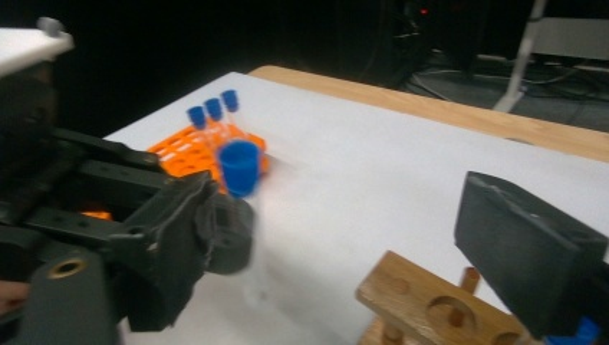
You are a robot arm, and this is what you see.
### From the camera's point of view, which is nearer: point column 606, row 171 or point column 101, row 204?
point column 101, row 204

### From the camera's point of view, which is nearer: point column 371, row 17 or point column 98, row 40?
point column 98, row 40

### From the camera's point of view, which is nearer: point column 543, row 328 or point column 237, row 63?
point column 543, row 328

### At what distance from the camera does point column 377, row 112 appear, in mm?
about 470 mm

### Between point column 237, row 63 and point column 371, row 17, how far is it, in mm?
about 675 mm

### Point column 98, row 40 to point column 606, row 171, how far, in mm?
about 1278 mm

### What's the as-the-crow-flies distance from point column 543, row 328 to point column 101, row 204, in mm?
about 183 mm

